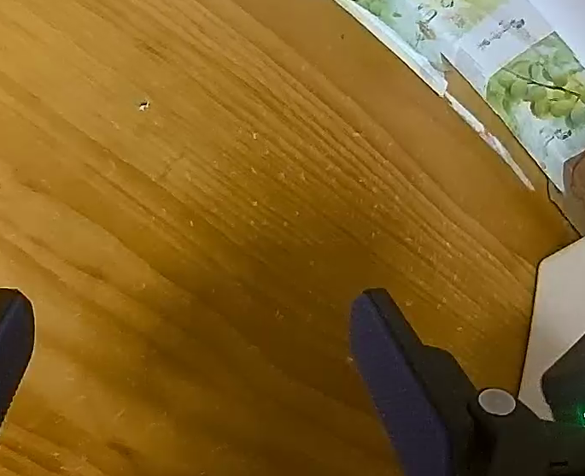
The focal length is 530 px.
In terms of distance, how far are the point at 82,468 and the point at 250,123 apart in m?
0.228

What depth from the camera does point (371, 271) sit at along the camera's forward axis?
0.351m

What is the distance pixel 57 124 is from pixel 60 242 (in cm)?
6.7

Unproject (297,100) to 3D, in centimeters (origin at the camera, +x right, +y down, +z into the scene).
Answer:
(0.5, -9.6, 36.2)

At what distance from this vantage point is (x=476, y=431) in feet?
0.271

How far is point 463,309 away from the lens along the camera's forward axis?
1.297 ft

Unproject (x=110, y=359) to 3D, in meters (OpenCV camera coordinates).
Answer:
(-0.085, 0.060, 0.238)

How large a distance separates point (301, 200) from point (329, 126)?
70 millimetres

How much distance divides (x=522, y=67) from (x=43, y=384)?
537mm

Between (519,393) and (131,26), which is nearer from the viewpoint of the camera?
(131,26)

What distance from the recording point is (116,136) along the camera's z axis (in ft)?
0.899

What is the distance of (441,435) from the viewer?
0.081 metres

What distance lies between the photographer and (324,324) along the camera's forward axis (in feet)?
1.037

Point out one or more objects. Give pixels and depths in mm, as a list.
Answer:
- table (57, 65): 265 mm

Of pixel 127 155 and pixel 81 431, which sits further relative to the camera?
pixel 127 155

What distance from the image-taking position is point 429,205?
409mm

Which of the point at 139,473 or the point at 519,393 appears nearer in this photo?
the point at 139,473

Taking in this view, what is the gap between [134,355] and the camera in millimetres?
245
